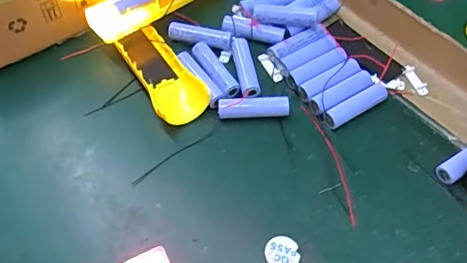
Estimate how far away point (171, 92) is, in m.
0.440
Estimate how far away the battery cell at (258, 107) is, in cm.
43.2
